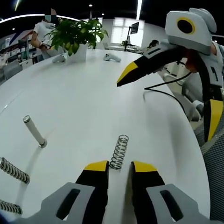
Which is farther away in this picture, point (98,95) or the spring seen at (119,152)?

Point (98,95).

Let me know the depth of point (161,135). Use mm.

Approx. 160 millimeters.

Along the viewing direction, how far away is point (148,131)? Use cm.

Approx. 16.7 centimeters.

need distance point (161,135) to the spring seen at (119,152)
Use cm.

Approx. 8.6 centimeters.

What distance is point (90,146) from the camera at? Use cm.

Approx. 13.8 centimeters.

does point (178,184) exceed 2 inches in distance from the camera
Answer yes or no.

Yes.

